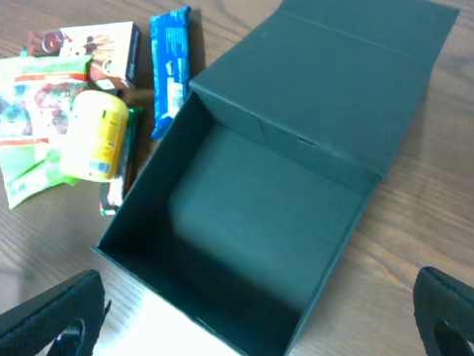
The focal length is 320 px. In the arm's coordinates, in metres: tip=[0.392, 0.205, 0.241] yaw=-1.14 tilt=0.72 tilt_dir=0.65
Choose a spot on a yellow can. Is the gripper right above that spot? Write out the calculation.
Yellow can: pixel (97, 125)
Going straight down, the gripper lands at: (299, 274)
Gap right in the image ≈ -0.202 m
Gap up in the image ≈ 0.150 m
Image right, in the arm's axes = (cos(yaw), sin(yaw)) = (cos(-1.14), sin(-1.14)) = (0.418, -0.909)
Image up, in the arm's axes = (-sin(yaw), cos(yaw)) = (0.909, 0.418)
Move = gap right × image right + gap up × image up = -0.202 × (0.418, -0.909) + 0.150 × (0.909, 0.418) = (0.052, 0.246) m
Goal = tip + move = (0.392, 0.205) + (0.052, 0.246) = (0.444, 0.451) m
Length of the move = √(0.052² + 0.246²) = 0.251 m
Lined up (within 0.02 m)? 0.251 ≥ 0.02, so no
